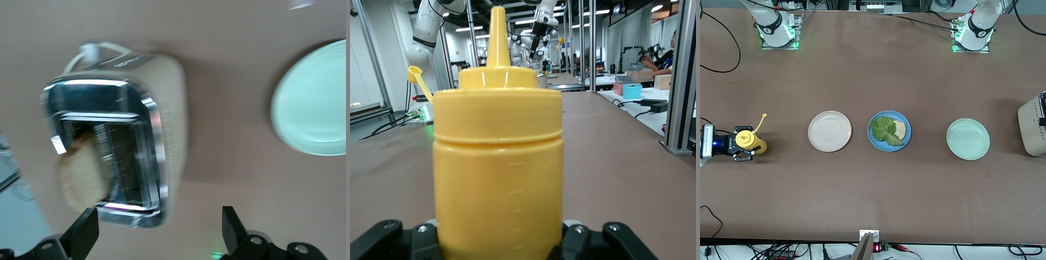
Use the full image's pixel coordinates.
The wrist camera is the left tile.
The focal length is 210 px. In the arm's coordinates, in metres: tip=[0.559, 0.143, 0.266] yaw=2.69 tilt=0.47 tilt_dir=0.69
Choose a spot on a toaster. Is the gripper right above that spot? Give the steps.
Toaster: pixel (117, 143)
Where the gripper would land: (198, 95)
Error right in the image ≈ -0.089 m
Error up in the image ≈ -0.013 m
Image right, in the arm's axes = (cos(yaw), sin(yaw)) = (cos(2.69), sin(2.69)) = (-0.900, 0.436)
Image up, in the arm's axes = (-sin(yaw), cos(yaw)) = (-0.436, -0.900)
Move = error right × image right + error up × image up = -0.089 × (-0.900, 0.436) + (-0.013) × (-0.436, -0.900) = (0.086, -0.027) m
New position = tip + move = (0.559, 0.143) + (0.086, -0.027) = (0.645, 0.116) m
Distance to move = √(0.086² + (-0.027)²) = 0.090 m
Lined up (within 0.02 m)? 0.090 ≥ 0.02, so no
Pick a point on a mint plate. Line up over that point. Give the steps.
Mint plate: pixel (316, 100)
Where the gripper would land: (198, 95)
Error right in the image ≈ 0.202 m
Error up in the image ≈ 0.005 m, after correcting for the viewing angle (in raw pixels, the point is below the landing spot)
Image right, in the arm's axes = (cos(yaw), sin(yaw)) = (cos(2.69), sin(2.69)) = (-0.900, 0.436)
Image up, in the arm's axes = (-sin(yaw), cos(yaw)) = (-0.436, -0.900)
Move = error right × image right + error up × image up = 0.202 × (-0.900, 0.436) + 0.005 × (-0.436, -0.900) = (-0.184, 0.084) m
New position = tip + move = (0.559, 0.143) + (-0.184, 0.084) = (0.375, 0.227) m
Distance to move = √((-0.184)² + 0.084²) = 0.202 m
Lined up to begin with (within 0.02 m)? 0.202 ≥ 0.02, so no
